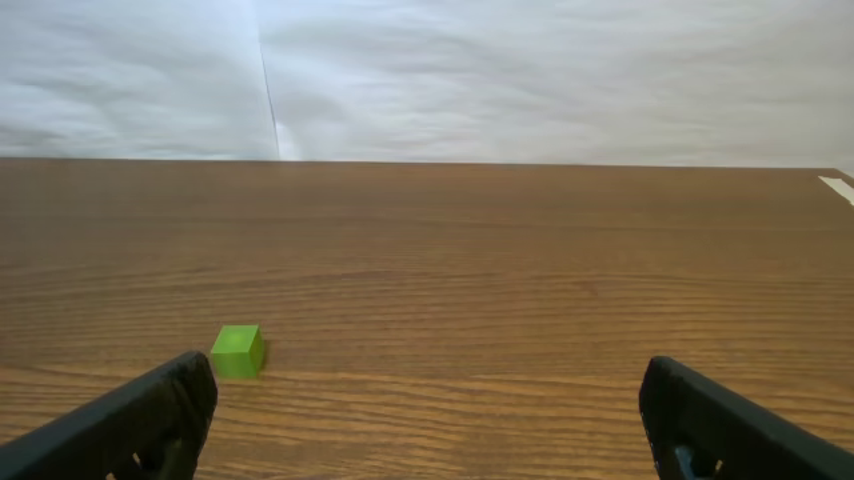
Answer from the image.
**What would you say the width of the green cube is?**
1.4 inches, roughly.

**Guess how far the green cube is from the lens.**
The depth is 11.6 inches.

